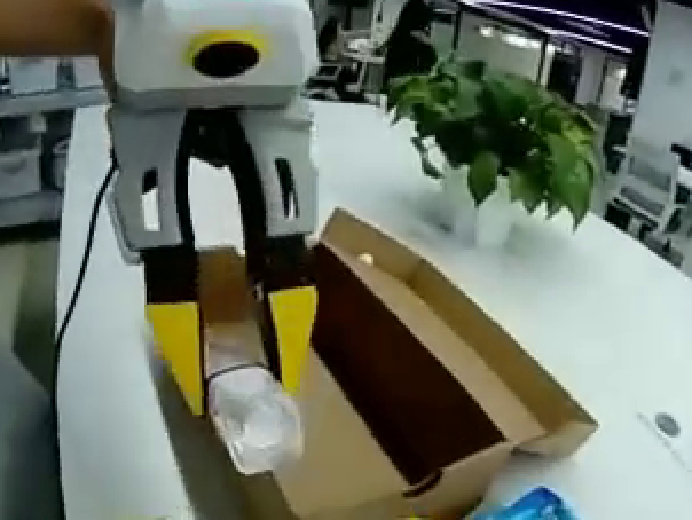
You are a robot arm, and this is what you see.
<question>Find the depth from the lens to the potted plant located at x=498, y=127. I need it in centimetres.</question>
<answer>About 66.7 centimetres.</answer>
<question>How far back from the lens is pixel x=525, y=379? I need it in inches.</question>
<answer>About 17.5 inches.</answer>
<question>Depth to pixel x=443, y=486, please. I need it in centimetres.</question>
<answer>About 26.0 centimetres.</answer>
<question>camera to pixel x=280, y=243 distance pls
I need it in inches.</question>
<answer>About 7.8 inches.</answer>
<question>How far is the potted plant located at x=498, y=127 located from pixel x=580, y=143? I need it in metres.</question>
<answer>About 0.146 metres.</answer>
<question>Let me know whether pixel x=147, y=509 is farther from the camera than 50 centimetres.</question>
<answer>Nope.</answer>
